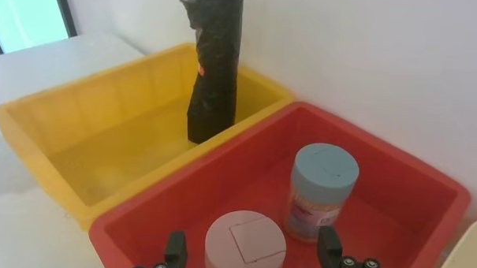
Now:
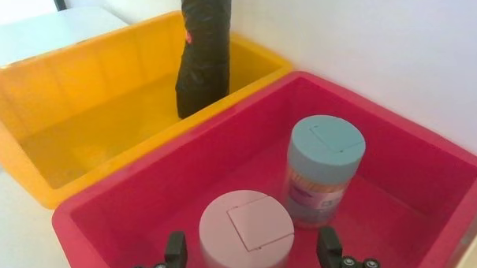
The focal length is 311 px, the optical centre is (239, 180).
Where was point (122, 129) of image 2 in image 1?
[136, 150]
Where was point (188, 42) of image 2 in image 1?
[200, 74]
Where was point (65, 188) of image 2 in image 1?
[97, 206]
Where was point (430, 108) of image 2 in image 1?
[414, 138]
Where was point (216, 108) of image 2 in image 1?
[227, 135]
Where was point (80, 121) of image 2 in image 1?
[97, 142]
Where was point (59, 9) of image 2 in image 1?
[70, 34]
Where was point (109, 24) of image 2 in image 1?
[121, 51]
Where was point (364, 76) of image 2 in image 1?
[357, 108]
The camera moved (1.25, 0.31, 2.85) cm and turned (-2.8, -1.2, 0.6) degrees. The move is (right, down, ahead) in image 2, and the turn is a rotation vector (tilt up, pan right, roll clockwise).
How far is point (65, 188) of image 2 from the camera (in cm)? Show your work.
Match in image 1: (97, 206)
Lens distortion: small
Without the rotation = (97, 206) rotated by (2.8, 1.2, -0.6) degrees = (105, 192)
Parallax in x = 105 − 65 = 40 px
Pixels from centre = 105 − 239 = -134 px
Depth = (focal length × move right − pixels from centre × move ahead) ÷ parallax = (311 × 1.25 − (-134) × 2.85) ÷ 40 = (388.75 − (-381.9)) ÷ 40 = 770.65 ÷ 40 = 19.3 cm
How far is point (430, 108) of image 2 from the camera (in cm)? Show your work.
Match in image 1: (414, 138)
Lens distortion: small
Without the rotation = (414, 138) rotated by (2.8, 1.2, -0.6) degrees = (424, 120)
Parallax in y = 120 − 108 = 12 px
Pixels from centre = 120 − 180 = -60 px
Depth = (focal length × move down − pixels from centre × move ahead) ÷ parallax = (311 × 0.31 − (-60) × 2.85) ÷ 12 = (96.41 − (-171)) ÷ 12 = 267.41 ÷ 12 = 22.3 cm
